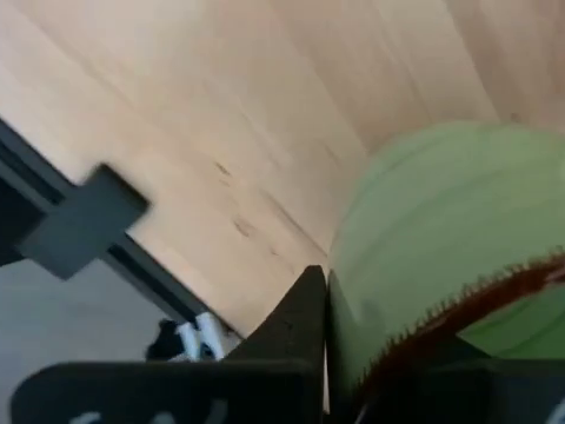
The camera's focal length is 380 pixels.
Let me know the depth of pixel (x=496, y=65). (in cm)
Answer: About 12.8 centimeters
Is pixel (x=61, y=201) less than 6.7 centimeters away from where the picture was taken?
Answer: No
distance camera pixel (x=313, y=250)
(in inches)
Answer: About 6.5 inches
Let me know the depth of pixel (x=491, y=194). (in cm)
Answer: About 7.2 centimeters
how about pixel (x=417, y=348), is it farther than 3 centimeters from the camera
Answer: Yes
